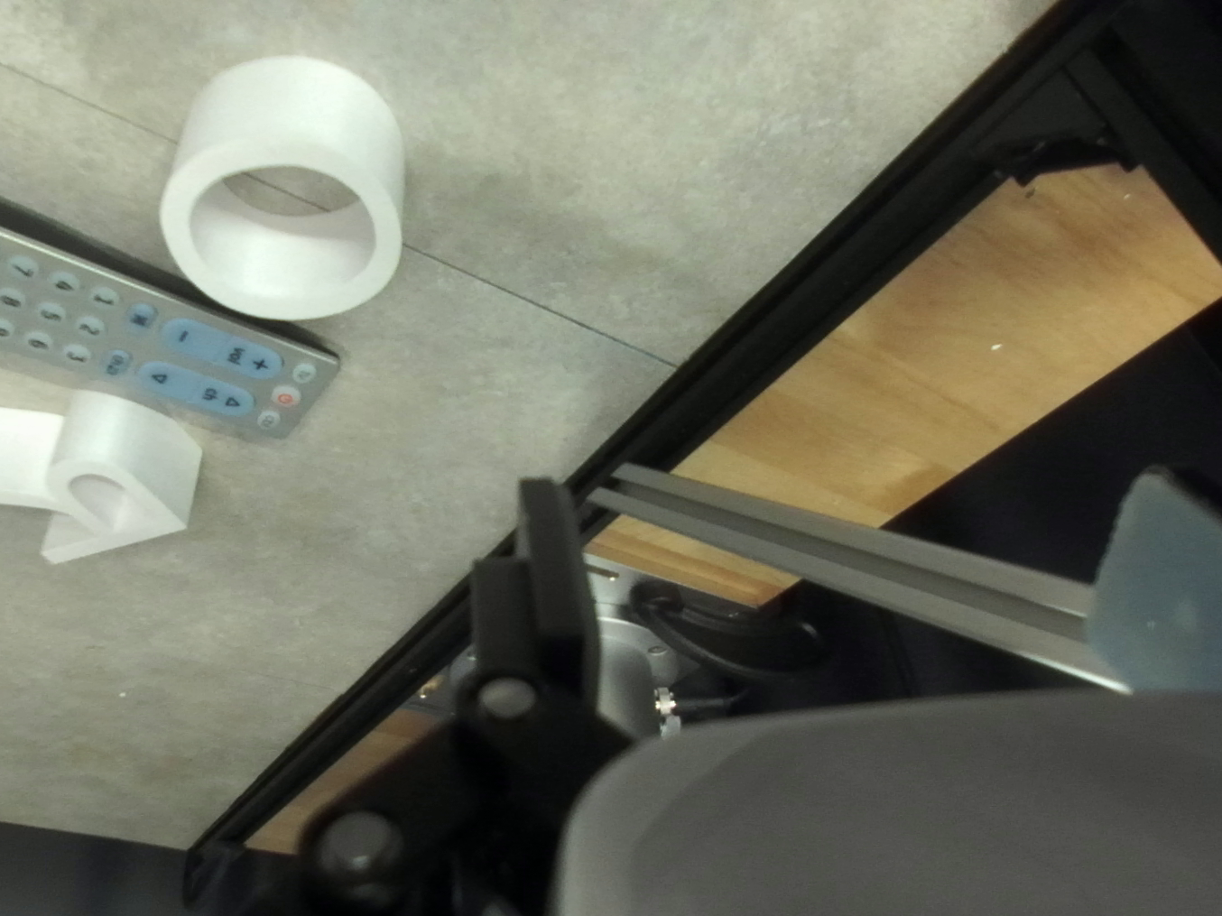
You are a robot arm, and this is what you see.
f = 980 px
the white tape roll est. width (cm) = 6.2
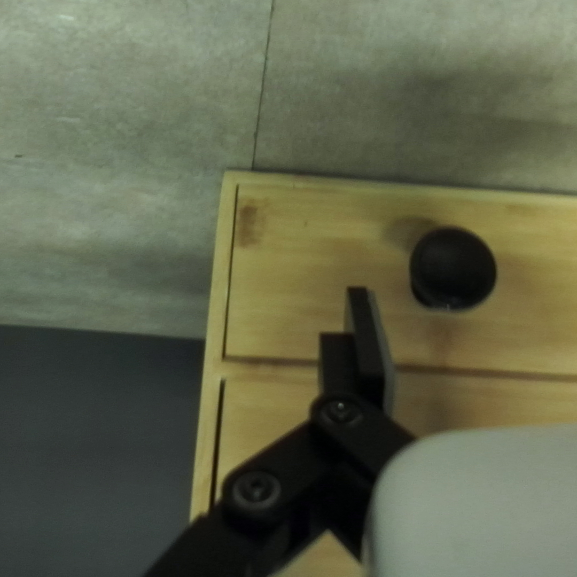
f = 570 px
the round black knob @ column 453, row 271 est. width (cm) = 3.0
